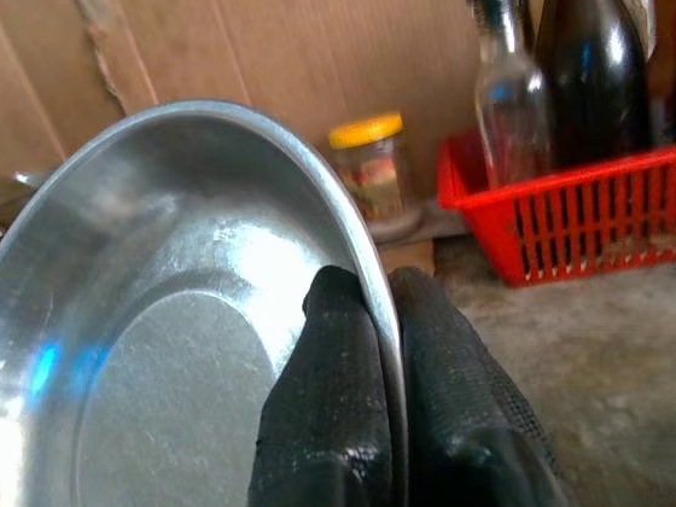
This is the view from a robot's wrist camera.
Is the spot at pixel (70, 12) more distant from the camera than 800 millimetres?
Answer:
nope
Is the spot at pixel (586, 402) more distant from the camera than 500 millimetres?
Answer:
nope
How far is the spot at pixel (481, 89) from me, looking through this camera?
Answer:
I'd estimate 334 millimetres.
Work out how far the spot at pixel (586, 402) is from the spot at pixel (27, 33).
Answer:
The distance is about 678 millimetres.
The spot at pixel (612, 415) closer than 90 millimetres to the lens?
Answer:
nope
